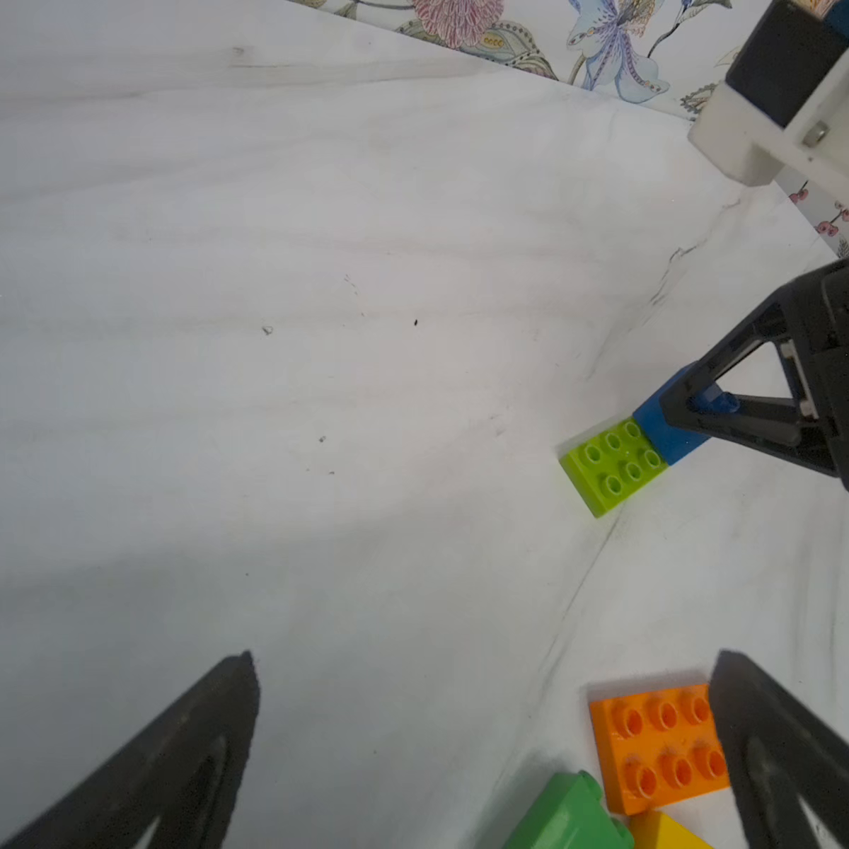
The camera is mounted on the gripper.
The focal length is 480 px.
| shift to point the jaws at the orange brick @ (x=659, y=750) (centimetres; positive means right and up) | (+6.1, -8.8) |
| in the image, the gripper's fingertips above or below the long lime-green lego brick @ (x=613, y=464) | below |
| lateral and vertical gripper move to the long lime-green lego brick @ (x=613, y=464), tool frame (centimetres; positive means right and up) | (+6.0, -3.4) |
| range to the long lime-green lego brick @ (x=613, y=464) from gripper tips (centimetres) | 14.7 |
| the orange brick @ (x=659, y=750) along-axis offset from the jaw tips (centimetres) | 3.8 |
